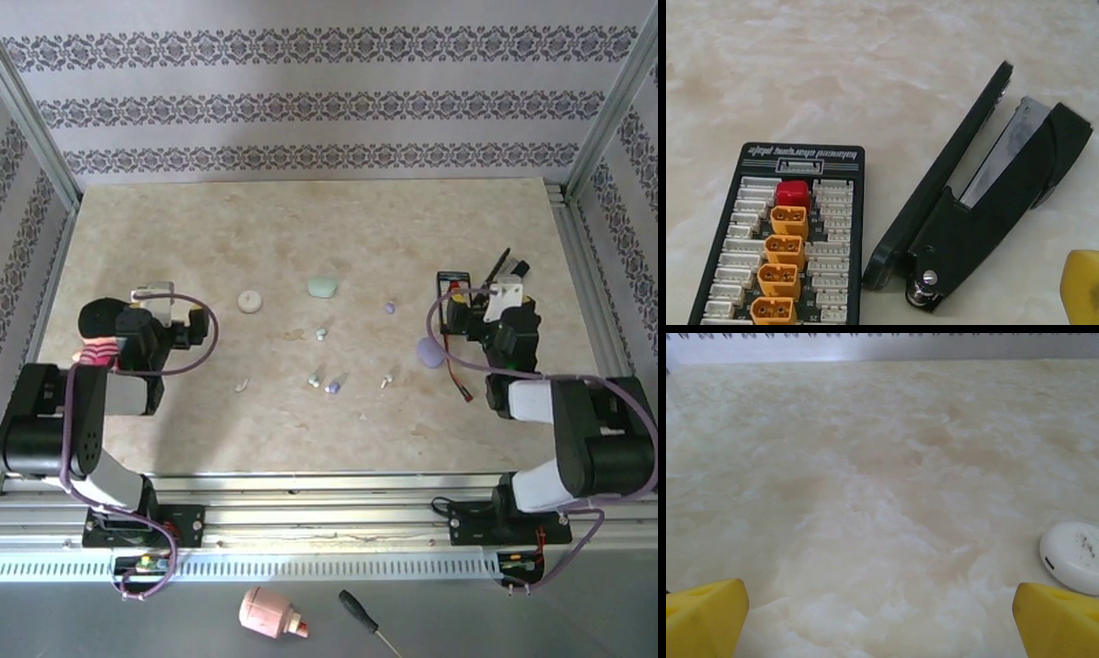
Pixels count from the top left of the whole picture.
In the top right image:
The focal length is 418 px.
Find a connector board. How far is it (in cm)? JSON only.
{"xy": [776, 270], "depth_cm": 16.8}
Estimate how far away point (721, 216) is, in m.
0.198
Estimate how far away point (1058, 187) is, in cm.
23.1
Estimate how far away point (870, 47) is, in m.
0.327
